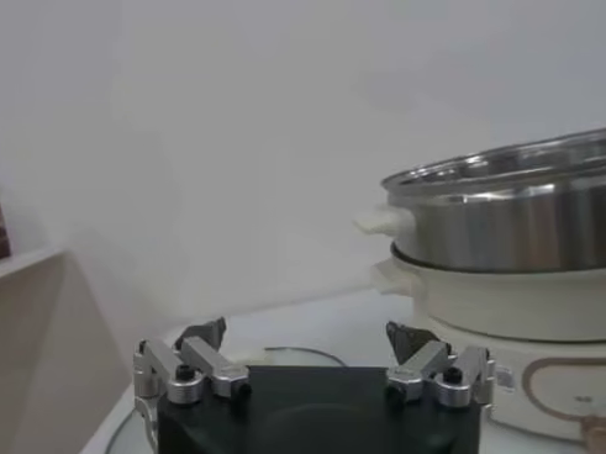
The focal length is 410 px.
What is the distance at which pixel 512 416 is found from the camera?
339mm

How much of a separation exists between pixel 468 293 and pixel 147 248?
59.3cm

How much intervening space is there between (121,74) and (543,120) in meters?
0.737

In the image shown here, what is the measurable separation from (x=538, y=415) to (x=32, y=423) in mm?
930

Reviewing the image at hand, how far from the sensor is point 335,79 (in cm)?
70.0

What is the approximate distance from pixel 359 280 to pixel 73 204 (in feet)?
1.796

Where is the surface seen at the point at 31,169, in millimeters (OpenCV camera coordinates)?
(-490, -103, 714)

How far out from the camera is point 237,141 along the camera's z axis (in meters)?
0.714

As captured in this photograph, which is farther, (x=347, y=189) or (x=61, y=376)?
(x=61, y=376)

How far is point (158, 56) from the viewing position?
0.684 meters

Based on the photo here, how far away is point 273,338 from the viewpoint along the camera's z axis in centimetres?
64.1

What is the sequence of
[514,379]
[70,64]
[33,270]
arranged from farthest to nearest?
[33,270]
[70,64]
[514,379]

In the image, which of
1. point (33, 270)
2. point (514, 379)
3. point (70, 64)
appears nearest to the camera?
point (514, 379)

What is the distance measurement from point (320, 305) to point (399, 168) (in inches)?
11.11

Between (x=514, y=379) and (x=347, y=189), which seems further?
(x=347, y=189)

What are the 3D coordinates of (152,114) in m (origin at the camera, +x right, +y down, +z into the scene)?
(-0.264, -0.197, 0.701)

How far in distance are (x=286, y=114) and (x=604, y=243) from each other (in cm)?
53.2

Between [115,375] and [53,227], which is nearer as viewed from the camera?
[53,227]

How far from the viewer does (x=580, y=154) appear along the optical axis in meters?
0.483

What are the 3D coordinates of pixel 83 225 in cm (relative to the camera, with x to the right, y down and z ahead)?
(-40.6, -0.3, 73.6)

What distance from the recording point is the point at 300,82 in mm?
699

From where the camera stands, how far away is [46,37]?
67.3 centimetres

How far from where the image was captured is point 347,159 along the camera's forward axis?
0.726m
